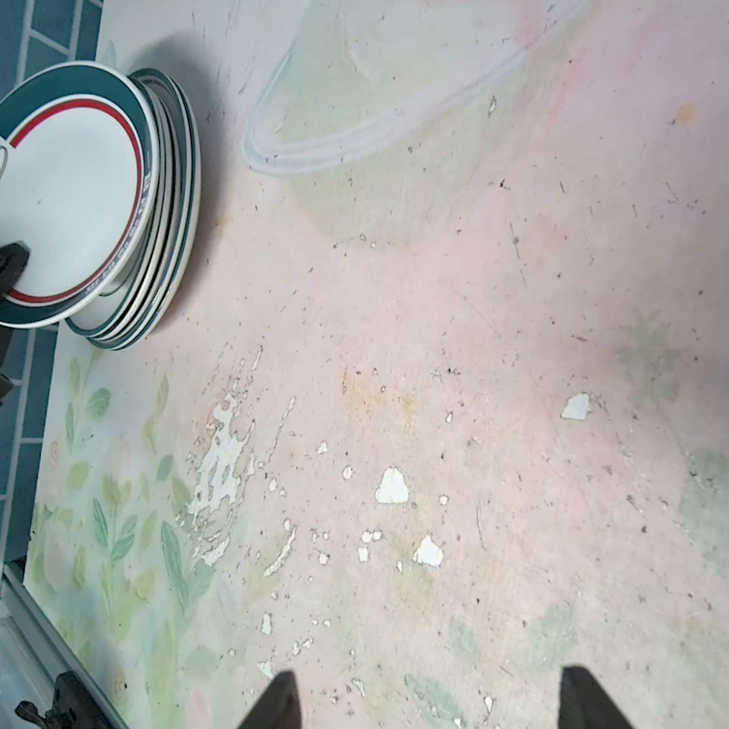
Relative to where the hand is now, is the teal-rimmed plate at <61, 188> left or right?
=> I'm going with left.
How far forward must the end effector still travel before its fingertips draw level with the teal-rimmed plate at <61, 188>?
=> It's 33.6 cm.
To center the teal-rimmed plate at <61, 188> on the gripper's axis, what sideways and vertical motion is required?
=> It's 27.0 cm left and 5.5 cm up.
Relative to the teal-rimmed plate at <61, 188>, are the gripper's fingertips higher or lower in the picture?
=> The gripper's fingertips are lower in the picture.
